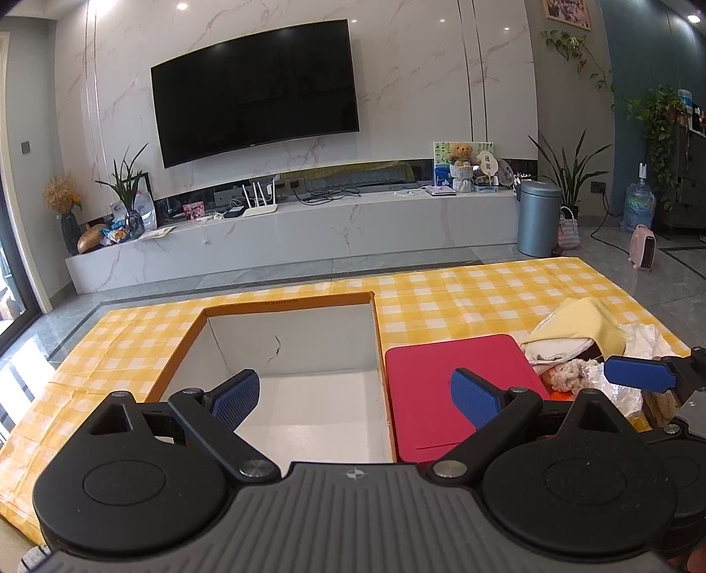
camera range to the spot at (x=309, y=336)	16 in
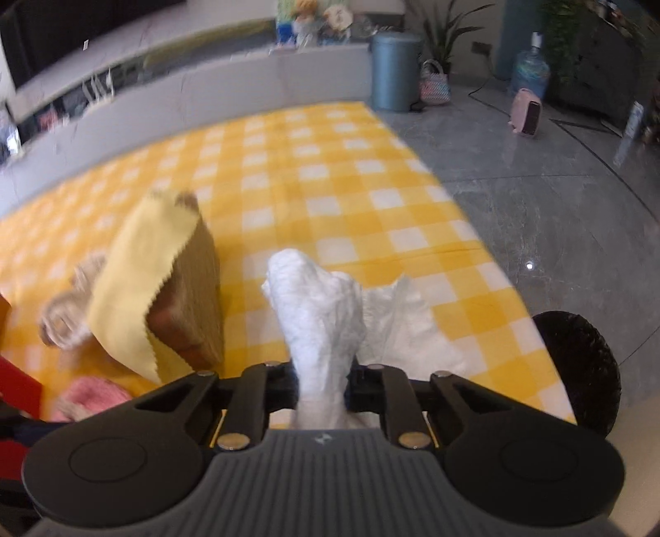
camera range to the spot at (x=438, y=205)	11 in
